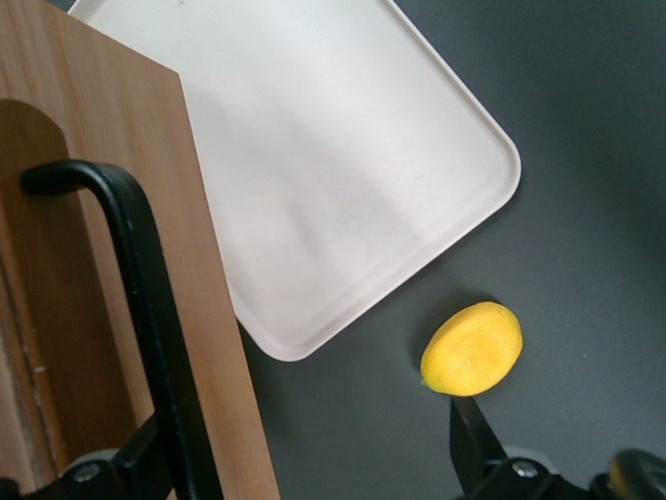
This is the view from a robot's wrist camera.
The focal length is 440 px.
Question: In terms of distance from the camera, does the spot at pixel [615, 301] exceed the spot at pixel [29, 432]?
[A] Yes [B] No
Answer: [A] Yes

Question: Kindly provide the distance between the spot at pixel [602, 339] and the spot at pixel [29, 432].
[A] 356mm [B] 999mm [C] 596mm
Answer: [A] 356mm

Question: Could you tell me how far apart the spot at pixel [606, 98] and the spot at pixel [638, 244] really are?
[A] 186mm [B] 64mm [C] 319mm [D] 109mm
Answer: [D] 109mm

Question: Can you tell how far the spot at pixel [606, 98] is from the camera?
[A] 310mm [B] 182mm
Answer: [A] 310mm

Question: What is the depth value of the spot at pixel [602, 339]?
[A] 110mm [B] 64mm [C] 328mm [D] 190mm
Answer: [C] 328mm

